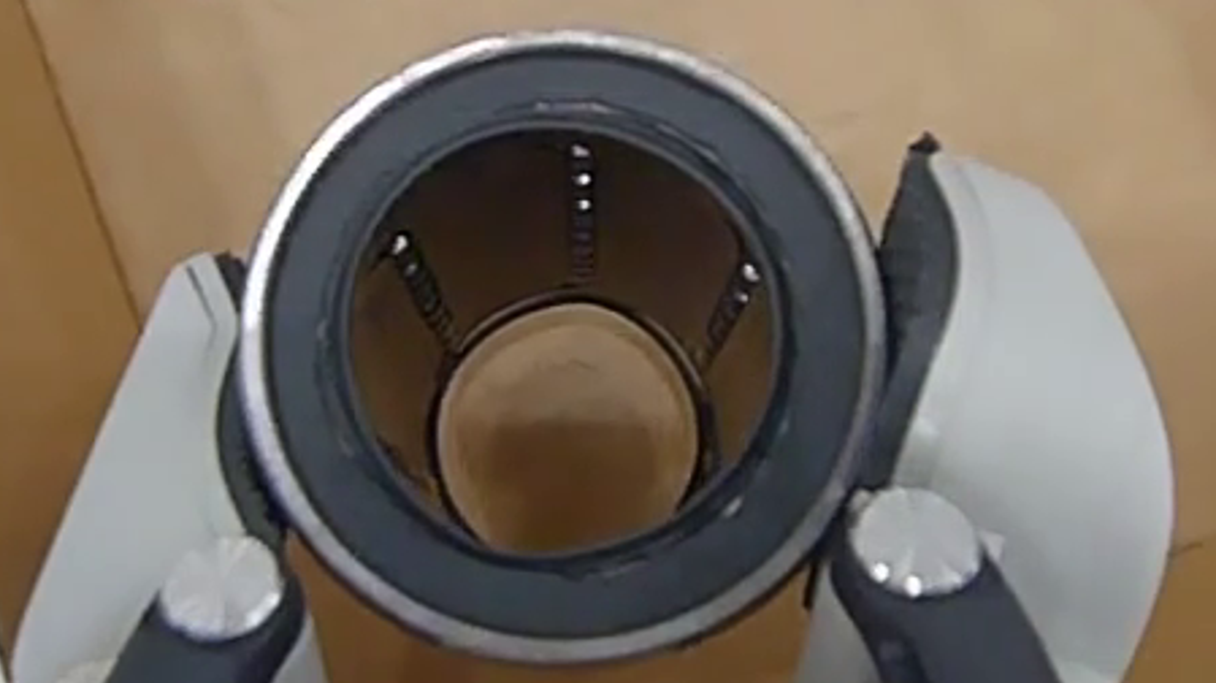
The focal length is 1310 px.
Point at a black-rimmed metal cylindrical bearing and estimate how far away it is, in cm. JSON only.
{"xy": [518, 475], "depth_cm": 18.5}
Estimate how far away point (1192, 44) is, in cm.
18.6
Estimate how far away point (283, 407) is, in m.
0.105
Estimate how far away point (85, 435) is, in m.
0.157
